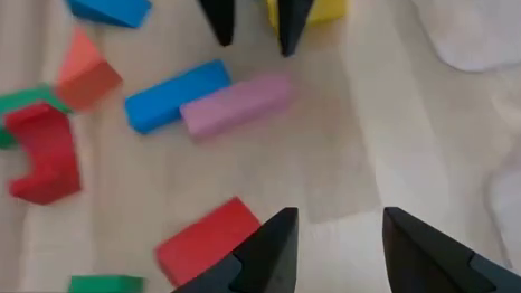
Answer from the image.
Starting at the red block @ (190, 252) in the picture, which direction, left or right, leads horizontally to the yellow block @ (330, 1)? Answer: right
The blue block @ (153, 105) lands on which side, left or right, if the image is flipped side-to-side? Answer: right
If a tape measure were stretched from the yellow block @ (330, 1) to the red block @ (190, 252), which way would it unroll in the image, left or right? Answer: left
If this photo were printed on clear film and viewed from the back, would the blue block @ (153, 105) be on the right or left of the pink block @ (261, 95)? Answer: right
